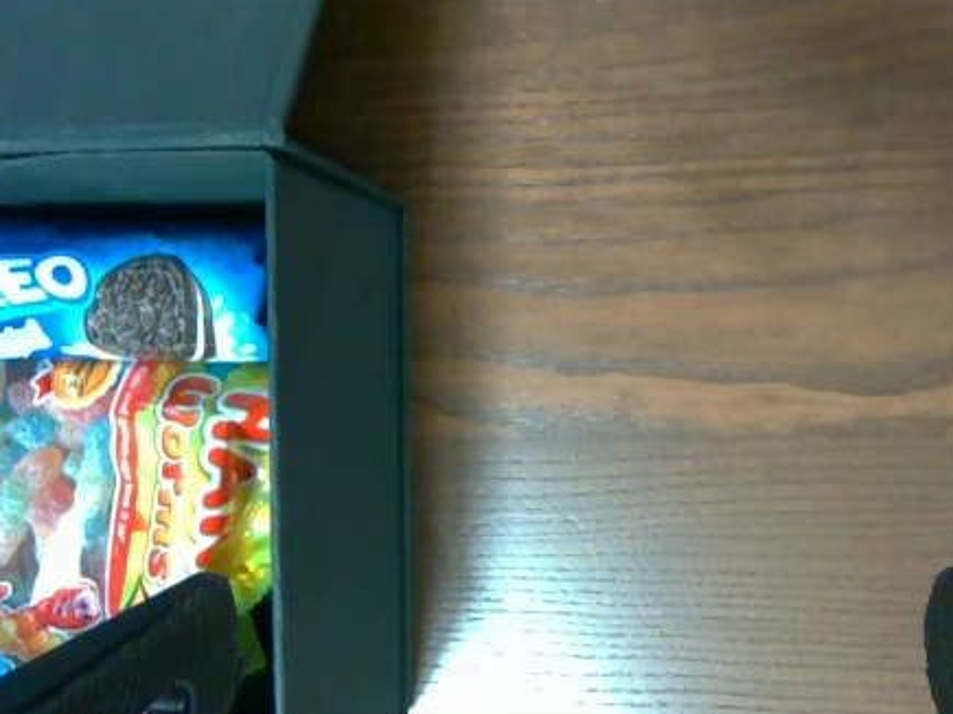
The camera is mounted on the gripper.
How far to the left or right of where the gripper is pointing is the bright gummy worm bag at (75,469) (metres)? 0.164 metres left.
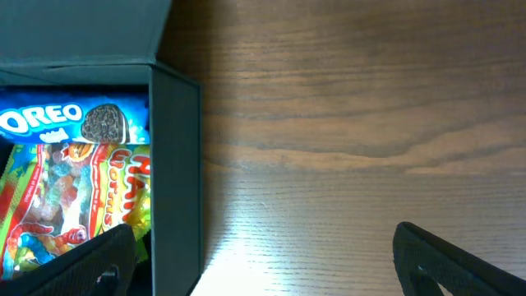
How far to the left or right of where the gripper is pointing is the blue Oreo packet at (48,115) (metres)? 0.173 metres left.
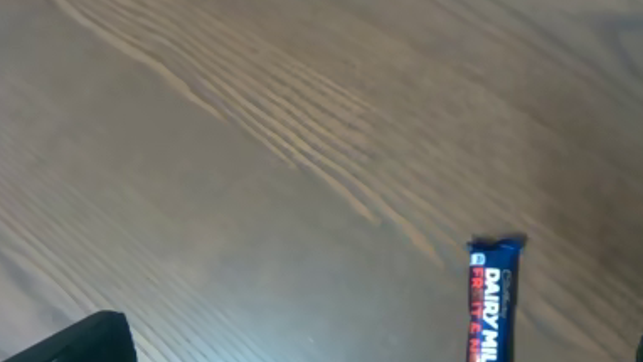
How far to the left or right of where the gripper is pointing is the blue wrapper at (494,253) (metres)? 0.081 metres right.
